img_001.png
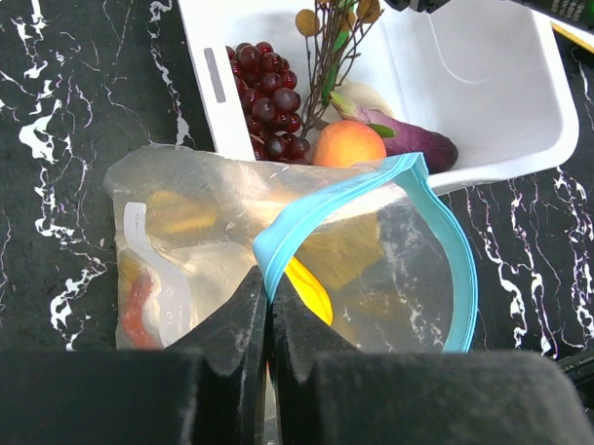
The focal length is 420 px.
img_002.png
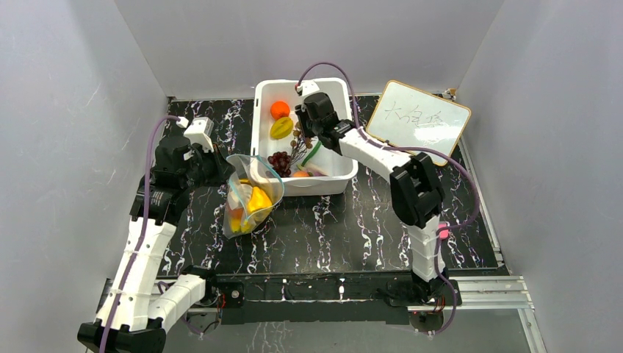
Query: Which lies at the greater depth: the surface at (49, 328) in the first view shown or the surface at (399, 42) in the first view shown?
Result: the surface at (399, 42) in the first view shown
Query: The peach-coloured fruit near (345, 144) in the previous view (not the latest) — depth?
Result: around 37.6 cm
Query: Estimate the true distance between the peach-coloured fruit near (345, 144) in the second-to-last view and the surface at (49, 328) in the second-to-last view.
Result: around 29.6 cm
